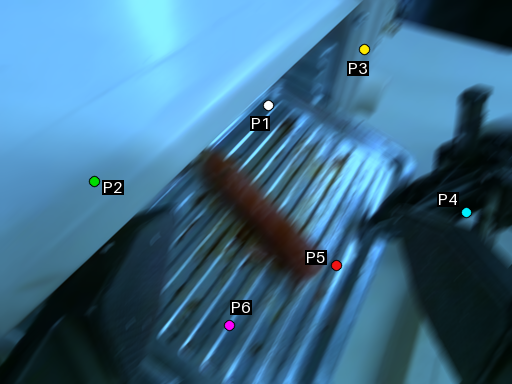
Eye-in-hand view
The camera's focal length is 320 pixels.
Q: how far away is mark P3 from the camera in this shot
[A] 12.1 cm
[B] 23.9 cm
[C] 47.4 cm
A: [B]
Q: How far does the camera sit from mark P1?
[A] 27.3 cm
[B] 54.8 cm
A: [A]
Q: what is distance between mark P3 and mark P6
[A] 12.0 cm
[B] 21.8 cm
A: [B]
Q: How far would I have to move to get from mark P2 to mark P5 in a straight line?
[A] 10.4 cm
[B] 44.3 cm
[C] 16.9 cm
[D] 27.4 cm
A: [C]
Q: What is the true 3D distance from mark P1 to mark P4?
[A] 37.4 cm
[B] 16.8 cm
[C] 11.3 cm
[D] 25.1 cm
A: [B]
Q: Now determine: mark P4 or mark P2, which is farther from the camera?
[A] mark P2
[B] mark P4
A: [B]
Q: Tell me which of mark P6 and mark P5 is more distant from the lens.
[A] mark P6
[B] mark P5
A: [B]
